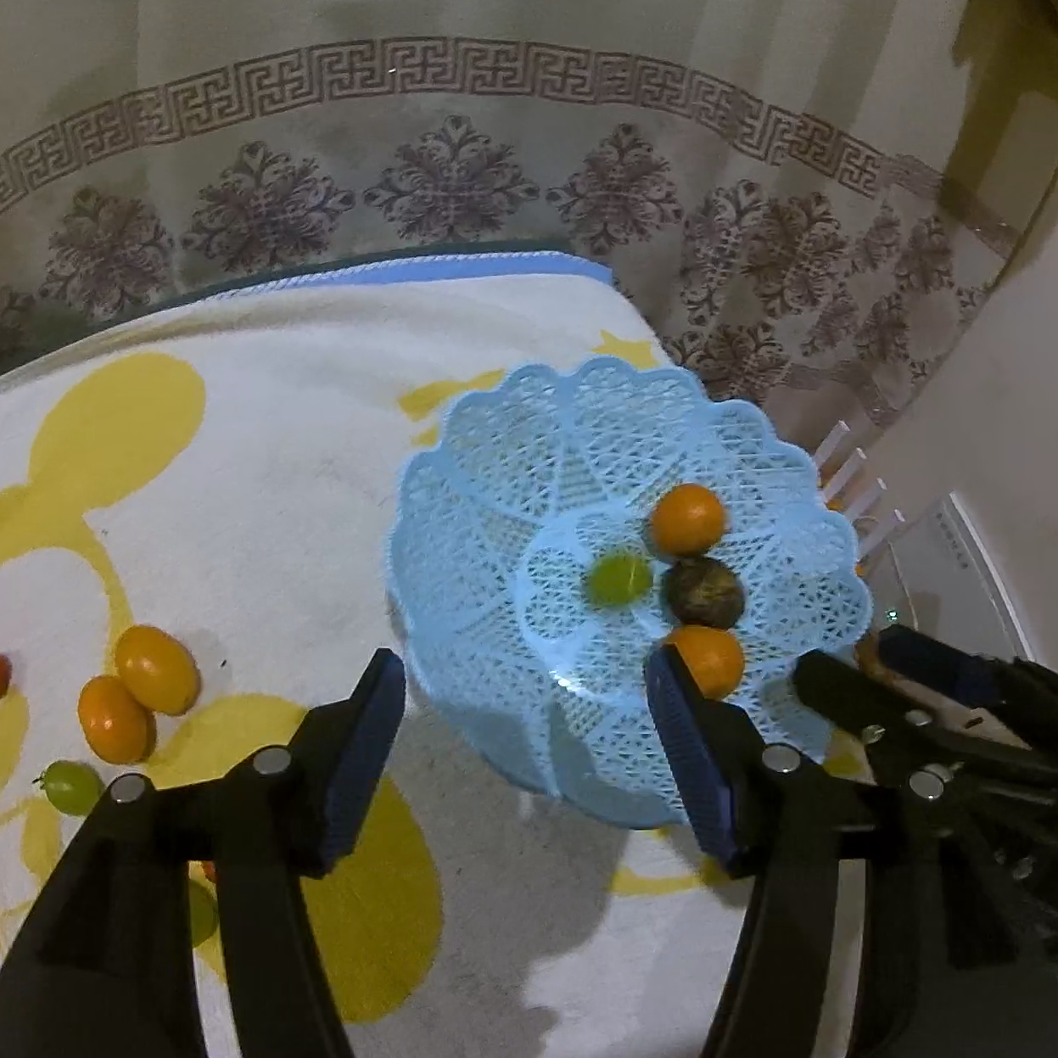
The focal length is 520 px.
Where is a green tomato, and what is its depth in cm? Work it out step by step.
Pixel: (618, 578)
Opposite edges: (586, 579), (652, 579)
Size in the image = 652 − 586 = 66 px
True size ≈ 3.2 cm
Depth = focal length × true size / size in the image = 520 × 3.2 / 66 = 25.2 cm
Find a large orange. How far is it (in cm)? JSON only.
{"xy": [712, 654], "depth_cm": 20.8}
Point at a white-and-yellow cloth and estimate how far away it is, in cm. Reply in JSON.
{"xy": [193, 471], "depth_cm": 25.4}
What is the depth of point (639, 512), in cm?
27.1
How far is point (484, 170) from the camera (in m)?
0.357
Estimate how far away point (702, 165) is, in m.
0.350
